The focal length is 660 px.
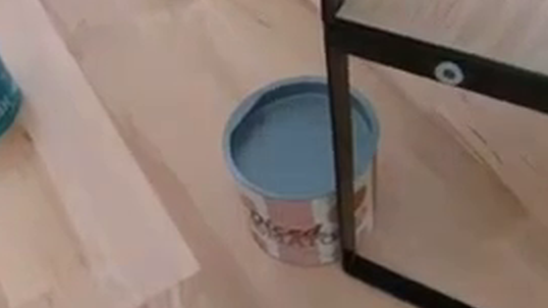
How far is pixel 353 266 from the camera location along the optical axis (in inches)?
11.76

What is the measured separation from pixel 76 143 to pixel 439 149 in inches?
7.68

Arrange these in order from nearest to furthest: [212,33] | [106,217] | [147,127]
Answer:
1. [106,217]
2. [147,127]
3. [212,33]

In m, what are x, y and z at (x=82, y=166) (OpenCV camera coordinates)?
(-0.106, 0.007, 0.359)

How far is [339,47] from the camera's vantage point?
192 mm

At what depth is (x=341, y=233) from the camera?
0.28 m

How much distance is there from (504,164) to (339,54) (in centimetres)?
15.8

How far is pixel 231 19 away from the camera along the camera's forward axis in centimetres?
41.1

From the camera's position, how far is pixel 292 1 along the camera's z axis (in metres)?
0.41

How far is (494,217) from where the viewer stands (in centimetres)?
30.7

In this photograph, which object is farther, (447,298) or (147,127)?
(147,127)

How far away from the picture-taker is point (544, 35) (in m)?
0.17

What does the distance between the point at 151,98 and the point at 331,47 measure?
0.21 m

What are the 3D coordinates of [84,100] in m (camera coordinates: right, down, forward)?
(-0.113, -0.031, 0.388)

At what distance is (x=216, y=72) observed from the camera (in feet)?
1.27

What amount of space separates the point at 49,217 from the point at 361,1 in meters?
0.22

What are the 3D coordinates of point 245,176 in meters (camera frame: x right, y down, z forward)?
(-0.012, 0.010, 0.274)

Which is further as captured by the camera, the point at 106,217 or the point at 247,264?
the point at 106,217

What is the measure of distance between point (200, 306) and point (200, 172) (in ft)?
0.25

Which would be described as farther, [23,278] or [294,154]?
[23,278]

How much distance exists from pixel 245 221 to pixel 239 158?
0.05 m

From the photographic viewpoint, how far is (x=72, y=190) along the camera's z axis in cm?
34.9

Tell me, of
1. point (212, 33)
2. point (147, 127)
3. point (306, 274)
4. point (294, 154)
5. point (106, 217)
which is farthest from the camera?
point (212, 33)
